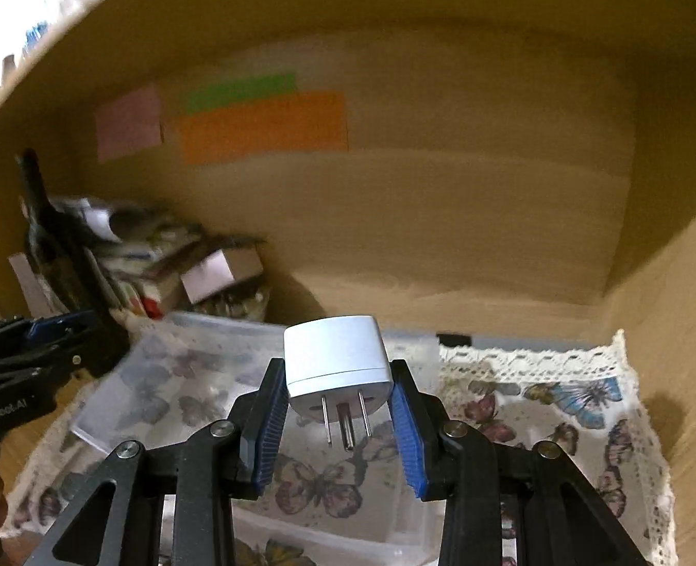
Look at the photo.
distance from camera to the point at x=392, y=164?
A. 9.4cm
B. 53.3cm
C. 29.9cm
D. 16.8cm
Answer: C.
The point at x=120, y=408 closer than 20cm to the lens?
A. Yes
B. No
Answer: B.
Taking depth into account, what's the distance between the point at x=221, y=78 and the point at x=522, y=464?
A. 57.1cm
B. 39.4cm
Answer: B.
From the camera, how far is the point at x=221, y=78?
A. 59.3cm
B. 268.3cm
C. 27.9cm
D. 126.2cm
Answer: C.
What's nearer the camera in this picture, the point at x=313, y=229 or the point at x=414, y=437?
A. the point at x=313, y=229
B. the point at x=414, y=437
Answer: B.
The point at x=338, y=205 — depth?
A. 33.3cm
B. 204.5cm
C. 111.7cm
D. 61.0cm
Answer: A.
Can you estimate how far the point at x=392, y=164 is from the point at x=120, y=408?
A. 152.4cm
B. 18.9cm
C. 38.0cm
D. 76.0cm
Answer: C.
